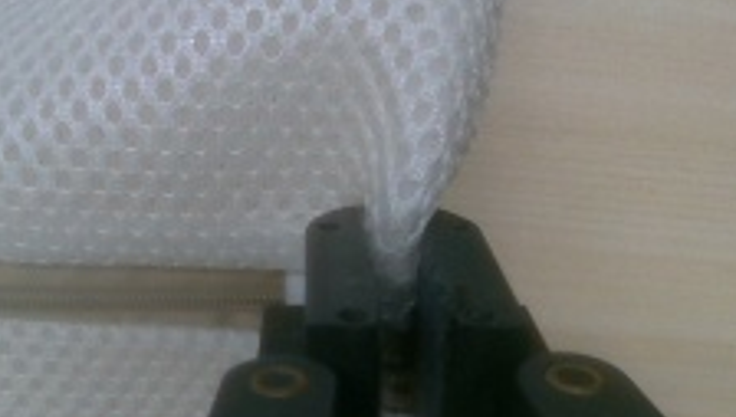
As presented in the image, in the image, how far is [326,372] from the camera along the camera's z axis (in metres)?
0.073

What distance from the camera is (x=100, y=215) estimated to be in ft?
0.335

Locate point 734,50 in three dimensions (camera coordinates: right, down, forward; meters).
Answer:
(0.085, -0.037, 0.173)

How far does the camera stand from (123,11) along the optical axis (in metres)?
0.104

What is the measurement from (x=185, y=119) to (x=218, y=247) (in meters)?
0.020

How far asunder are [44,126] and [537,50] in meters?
0.116

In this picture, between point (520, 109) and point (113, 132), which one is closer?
point (113, 132)

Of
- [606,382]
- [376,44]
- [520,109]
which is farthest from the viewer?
[520,109]

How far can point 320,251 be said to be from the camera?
90mm

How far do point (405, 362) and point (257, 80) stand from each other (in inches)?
1.69

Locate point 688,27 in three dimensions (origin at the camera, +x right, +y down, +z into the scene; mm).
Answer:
(75, -42, 173)

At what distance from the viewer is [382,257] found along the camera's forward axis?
0.098m

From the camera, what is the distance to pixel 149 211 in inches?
4.04

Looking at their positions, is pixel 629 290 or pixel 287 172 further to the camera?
pixel 629 290

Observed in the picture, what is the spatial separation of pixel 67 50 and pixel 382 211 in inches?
2.06

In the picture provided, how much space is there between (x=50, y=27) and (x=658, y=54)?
0.441 ft

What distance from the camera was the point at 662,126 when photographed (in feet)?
0.570

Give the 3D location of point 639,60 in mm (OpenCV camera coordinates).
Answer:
(63, -35, 173)

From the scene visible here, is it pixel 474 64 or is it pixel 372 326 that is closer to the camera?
pixel 372 326

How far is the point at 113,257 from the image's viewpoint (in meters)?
0.106

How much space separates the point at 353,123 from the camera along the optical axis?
0.099 meters

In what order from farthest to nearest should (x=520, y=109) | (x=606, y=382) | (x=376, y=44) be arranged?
(x=520, y=109) → (x=376, y=44) → (x=606, y=382)

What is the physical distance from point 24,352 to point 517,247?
111mm
